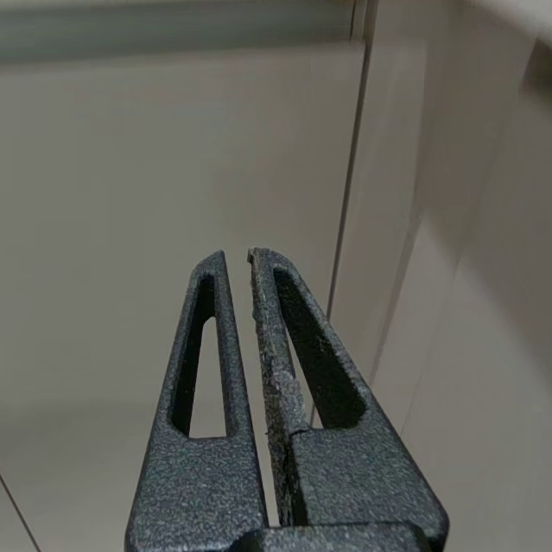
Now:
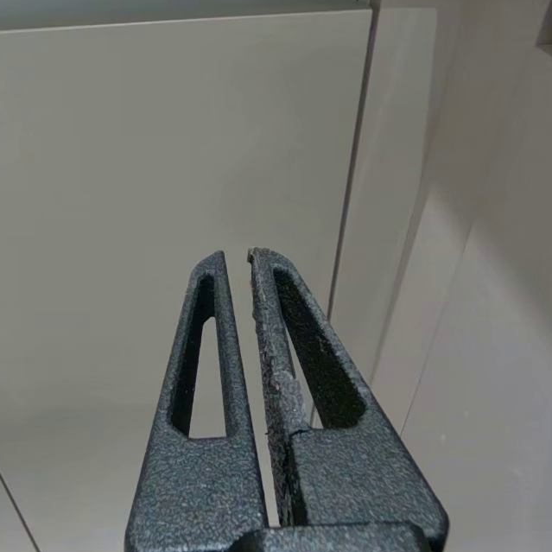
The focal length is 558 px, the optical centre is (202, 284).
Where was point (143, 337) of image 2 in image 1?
[143, 357]
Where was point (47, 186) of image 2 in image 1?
[50, 213]
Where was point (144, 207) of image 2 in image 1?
[144, 233]
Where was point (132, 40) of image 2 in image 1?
[133, 75]
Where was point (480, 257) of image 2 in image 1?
[471, 286]
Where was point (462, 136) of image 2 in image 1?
[453, 168]
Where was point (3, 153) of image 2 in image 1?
[7, 182]
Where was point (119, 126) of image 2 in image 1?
[120, 157]
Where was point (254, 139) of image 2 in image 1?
[251, 168]
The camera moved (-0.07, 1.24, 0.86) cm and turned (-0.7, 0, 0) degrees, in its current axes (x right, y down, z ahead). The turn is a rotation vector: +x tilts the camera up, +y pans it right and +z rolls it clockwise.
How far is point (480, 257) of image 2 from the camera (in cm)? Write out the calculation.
Match in image 1: (471, 286)
Lens distortion: small
With the camera's turn undone = (471, 286) rotated by (0.7, 0, 0) degrees = (471, 279)
Shift in y = 279 - 257 = 22 px
Pixels from centre = 279 - 284 = -5 px
Depth = (focal length · move down - pixels from centre · move ahead) / shift = (558 · 1.24 - (-5) · 0.86) / 22 = (691.92 - (-4.3)) / 22 = 696.22 / 22 = 31.6 cm
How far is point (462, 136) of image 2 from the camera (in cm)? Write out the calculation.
Match in image 1: (453, 168)
Lens distortion: small
With the camera's turn undone = (453, 168) rotated by (0.7, 0, 0) degrees = (454, 161)
Shift in y = 161 - 136 = 25 px
Pixels from centre = 161 - 284 = -123 px
Depth = (focal length · move down - pixels from centre · move ahead) / shift = (558 · 1.24 - (-123) · 0.86) / 25 = (691.92 - (-105.78)) / 25 = 797.7 / 25 = 31.9 cm
